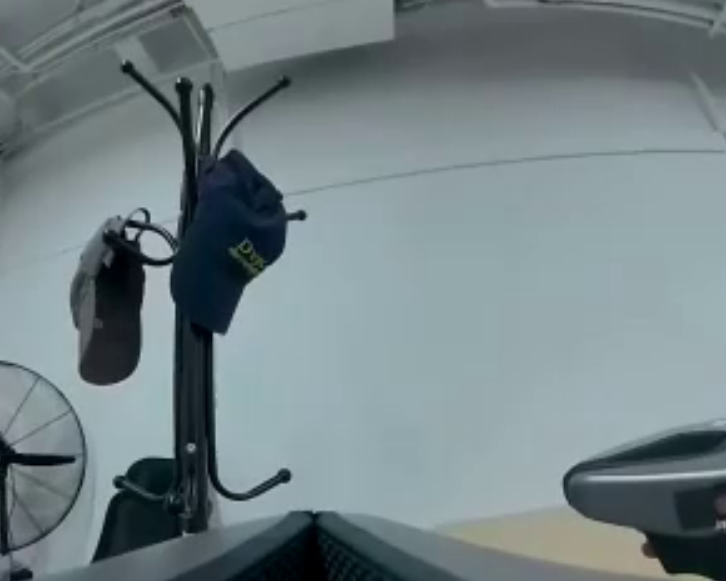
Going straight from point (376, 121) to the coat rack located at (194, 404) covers 62.8 inches.
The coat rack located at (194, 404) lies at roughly 16.8 inches from the camera.
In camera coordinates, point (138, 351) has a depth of 21.9 inches.
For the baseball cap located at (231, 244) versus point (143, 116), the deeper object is point (143, 116).
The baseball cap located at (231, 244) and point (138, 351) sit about 11.1 inches from each other.
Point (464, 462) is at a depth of 47.0 inches.
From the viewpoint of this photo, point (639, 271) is 54.5 inches away.
